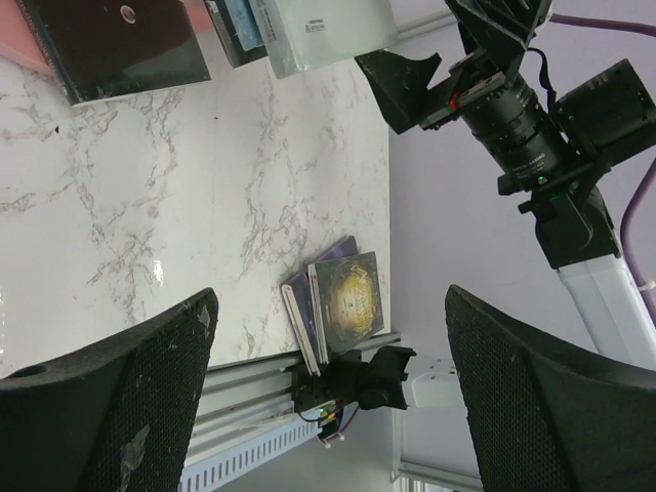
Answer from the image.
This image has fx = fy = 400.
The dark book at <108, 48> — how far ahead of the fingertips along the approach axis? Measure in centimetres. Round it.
Approximately 26 centimetres

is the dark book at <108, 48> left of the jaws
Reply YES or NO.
YES

